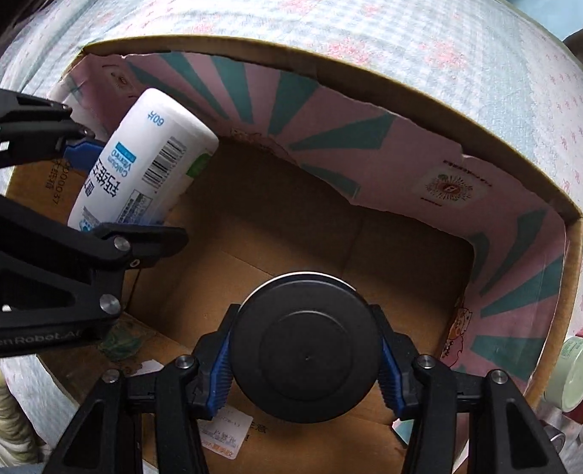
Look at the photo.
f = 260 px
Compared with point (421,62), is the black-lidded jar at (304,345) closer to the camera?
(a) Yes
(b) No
(a) Yes
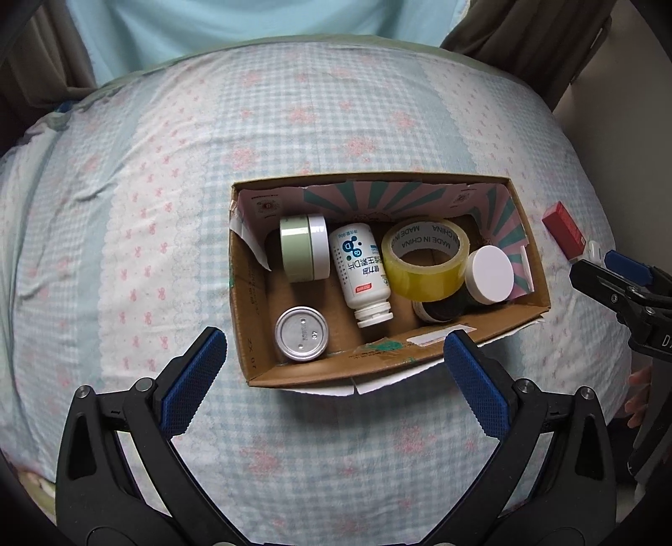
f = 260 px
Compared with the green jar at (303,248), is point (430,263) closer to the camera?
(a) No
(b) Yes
(a) No
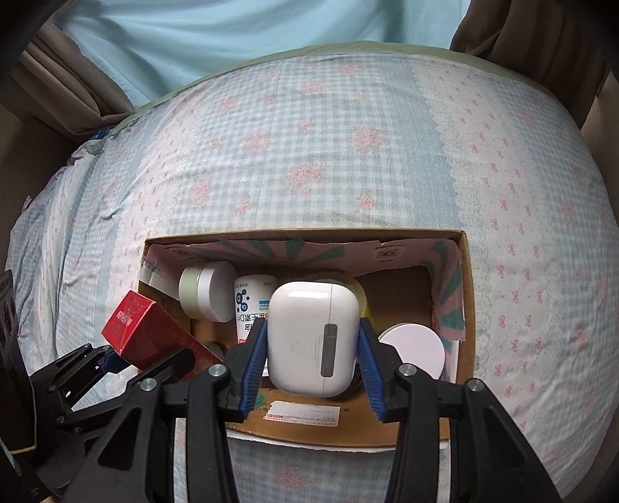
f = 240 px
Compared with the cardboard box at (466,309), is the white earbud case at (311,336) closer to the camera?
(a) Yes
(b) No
(a) Yes
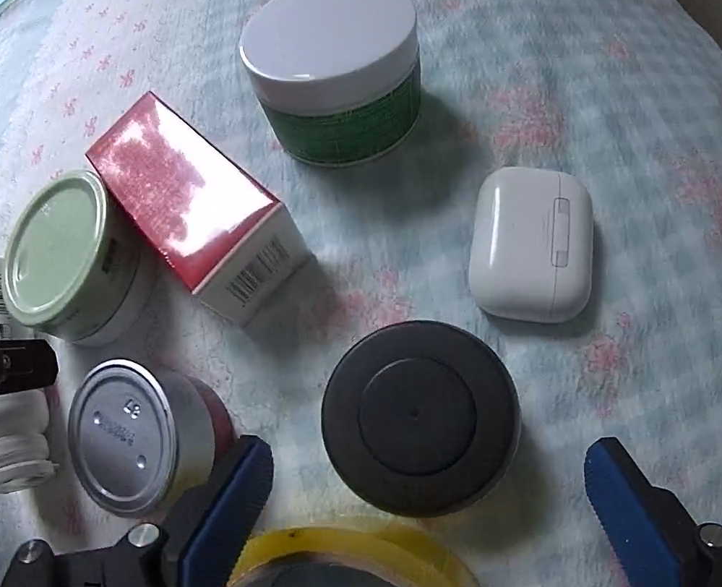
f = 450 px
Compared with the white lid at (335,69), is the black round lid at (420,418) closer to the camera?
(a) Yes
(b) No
(a) Yes
